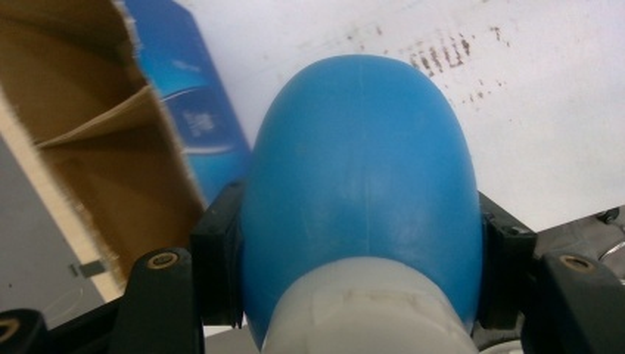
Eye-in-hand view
distance camera the spot at pixel (498, 136)
Answer:
36.4 cm.
The spot at pixel (605, 189): less than 70 cm from camera? Return a boolean.
Answer:
True
What is the distance between the camera and the spot at pixel (609, 180)?
Answer:
37.0 cm.
